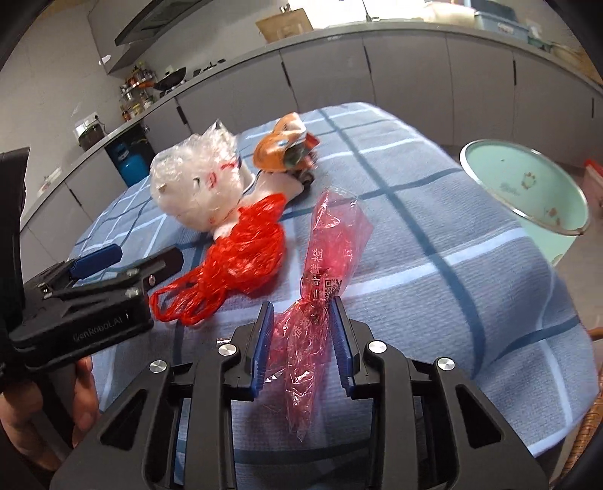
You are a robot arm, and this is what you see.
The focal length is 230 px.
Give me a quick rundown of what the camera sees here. A kitchen with a table covered by a blue checked cloth, holding a few crumpled plastic bags and wrappers. Black gripper fingers are closing around a pink clear wrapper, and a pale green bin stands beyond the table. Grey cabinets and a counter curve along the back.
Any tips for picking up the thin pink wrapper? Pinch it gently around the bunched middle.
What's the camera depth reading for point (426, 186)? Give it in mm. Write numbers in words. Two hundred four millimetres.
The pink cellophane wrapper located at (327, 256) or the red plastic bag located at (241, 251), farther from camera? The red plastic bag.
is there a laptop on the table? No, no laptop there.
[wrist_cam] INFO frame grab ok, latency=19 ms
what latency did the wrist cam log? 19 ms
